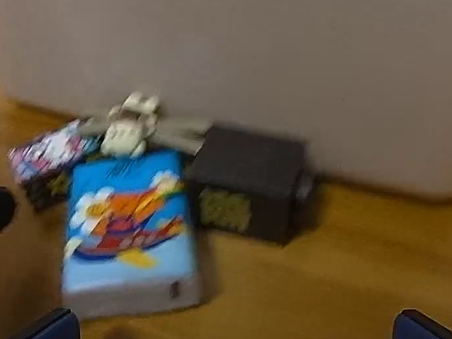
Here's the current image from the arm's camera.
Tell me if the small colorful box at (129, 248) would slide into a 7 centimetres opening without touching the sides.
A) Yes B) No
A

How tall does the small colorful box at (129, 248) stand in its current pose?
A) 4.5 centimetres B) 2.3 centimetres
B

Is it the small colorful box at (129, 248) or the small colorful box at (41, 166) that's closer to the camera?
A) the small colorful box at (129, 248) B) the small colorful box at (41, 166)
A

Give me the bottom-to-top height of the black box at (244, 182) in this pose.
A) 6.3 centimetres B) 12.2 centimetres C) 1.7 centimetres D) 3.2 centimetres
D

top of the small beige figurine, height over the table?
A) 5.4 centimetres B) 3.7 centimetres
B

